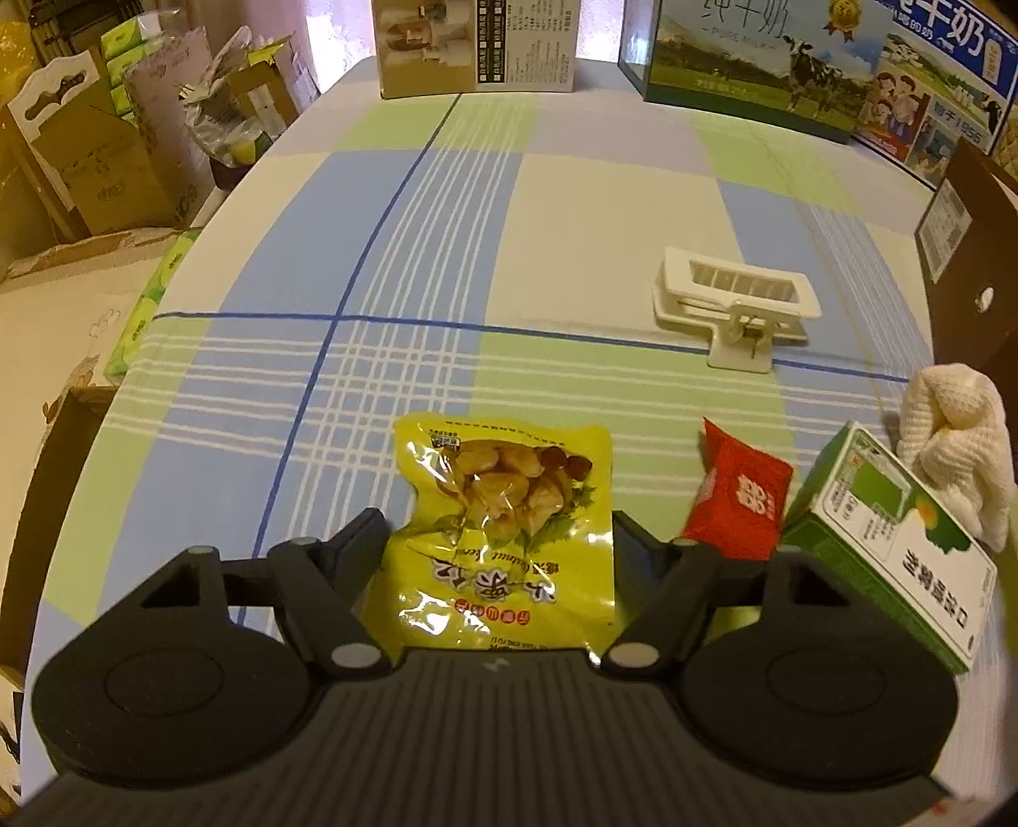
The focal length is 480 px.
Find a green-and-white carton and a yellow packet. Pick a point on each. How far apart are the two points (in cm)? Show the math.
Green-and-white carton: at (860, 512), depth ≈ 13.0 cm
Yellow packet: at (500, 558), depth ≈ 13.8 cm
Gap in the image plane ≈ 13.0 cm
Depth gap = 13.8 - 13.0 = 0.8 cm
Total distance = √(gap in the image plane² + depth gap²) = √(13.0² + 0.8²) = 13.0 cm
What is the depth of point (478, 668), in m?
0.058
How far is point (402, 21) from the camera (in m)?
0.300
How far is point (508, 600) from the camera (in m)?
0.131
